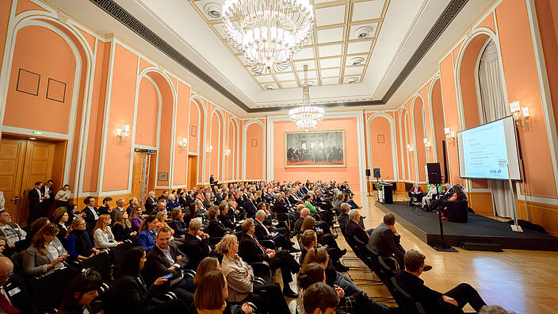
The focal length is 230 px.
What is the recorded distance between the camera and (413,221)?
5.98m

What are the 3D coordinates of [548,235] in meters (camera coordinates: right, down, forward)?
(5.13, 1.49, 4.41)

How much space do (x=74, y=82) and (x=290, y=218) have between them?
668 centimetres

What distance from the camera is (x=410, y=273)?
2074 millimetres

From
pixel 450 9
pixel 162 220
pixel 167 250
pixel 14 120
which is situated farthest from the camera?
pixel 450 9

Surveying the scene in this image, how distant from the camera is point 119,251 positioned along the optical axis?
2947 mm

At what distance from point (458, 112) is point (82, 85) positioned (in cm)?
1096

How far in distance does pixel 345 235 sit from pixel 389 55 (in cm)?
835

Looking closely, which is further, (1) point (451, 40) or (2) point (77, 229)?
(1) point (451, 40)

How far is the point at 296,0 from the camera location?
13.6ft

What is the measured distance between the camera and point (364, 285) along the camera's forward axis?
3234mm

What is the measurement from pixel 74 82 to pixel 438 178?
914 centimetres

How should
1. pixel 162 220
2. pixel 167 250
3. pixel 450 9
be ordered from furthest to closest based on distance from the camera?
pixel 450 9, pixel 162 220, pixel 167 250

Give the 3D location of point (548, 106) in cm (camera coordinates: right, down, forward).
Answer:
(513, -96, 440)

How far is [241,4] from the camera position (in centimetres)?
405

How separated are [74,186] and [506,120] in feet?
34.3

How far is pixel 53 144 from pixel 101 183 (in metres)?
1.45

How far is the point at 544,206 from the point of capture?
4598 millimetres

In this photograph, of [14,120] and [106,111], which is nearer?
[14,120]

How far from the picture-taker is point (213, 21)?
25.4 feet

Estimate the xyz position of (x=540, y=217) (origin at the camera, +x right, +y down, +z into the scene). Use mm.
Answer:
(5287, 1224, 4672)

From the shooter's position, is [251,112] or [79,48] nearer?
[79,48]

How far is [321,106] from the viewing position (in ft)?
48.0
